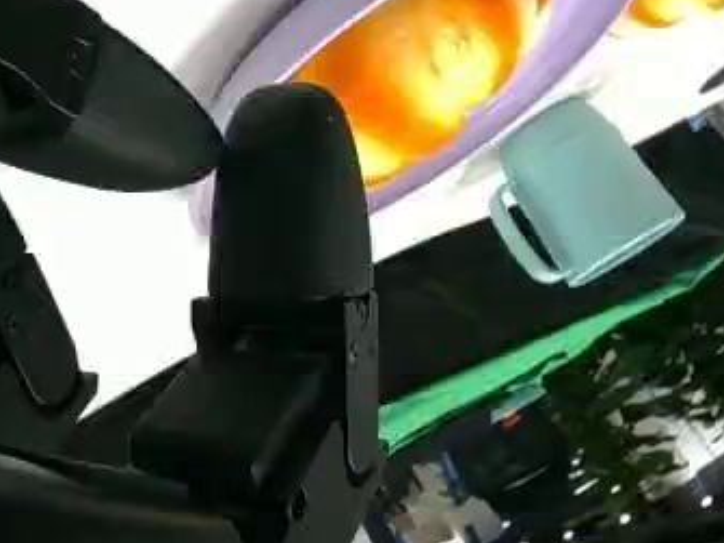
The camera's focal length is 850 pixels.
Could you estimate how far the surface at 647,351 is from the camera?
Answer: The camera is separated from the surface at 647,351 by 389 centimeters.
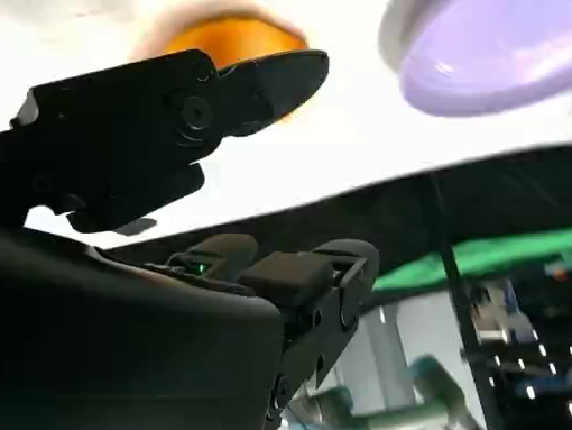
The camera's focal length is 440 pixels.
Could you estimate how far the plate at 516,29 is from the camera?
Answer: The camera is separated from the plate at 516,29 by 27 centimeters.
